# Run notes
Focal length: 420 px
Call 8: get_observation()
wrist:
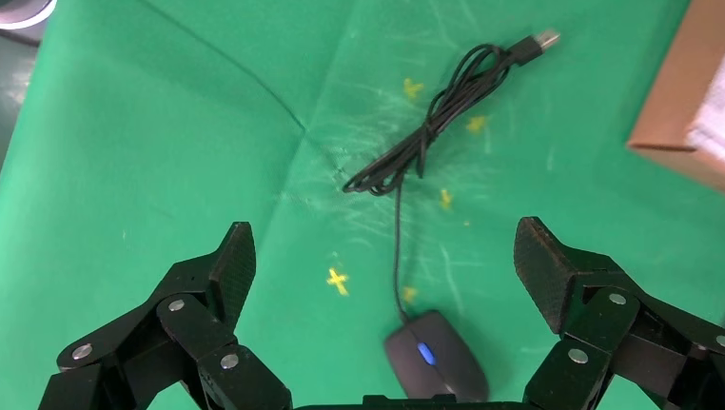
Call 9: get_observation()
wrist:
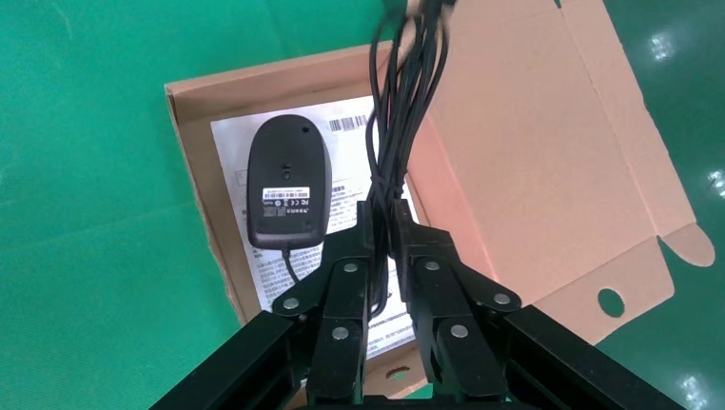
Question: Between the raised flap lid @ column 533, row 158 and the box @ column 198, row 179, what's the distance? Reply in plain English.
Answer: I get 26.4 centimetres.

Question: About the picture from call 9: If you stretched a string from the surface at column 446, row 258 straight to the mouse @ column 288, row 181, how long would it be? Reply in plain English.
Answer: About 18.2 centimetres, straight-line.

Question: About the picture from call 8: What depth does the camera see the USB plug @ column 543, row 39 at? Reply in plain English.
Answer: 30.1 centimetres, roughly.

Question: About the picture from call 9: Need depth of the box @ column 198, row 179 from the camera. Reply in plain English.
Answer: 30.0 centimetres, roughly.

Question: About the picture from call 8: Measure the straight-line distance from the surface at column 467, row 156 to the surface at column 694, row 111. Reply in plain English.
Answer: It comes to 15.7 centimetres.

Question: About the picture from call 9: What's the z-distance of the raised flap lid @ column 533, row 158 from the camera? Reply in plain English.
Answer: Maybe 34.2 centimetres.

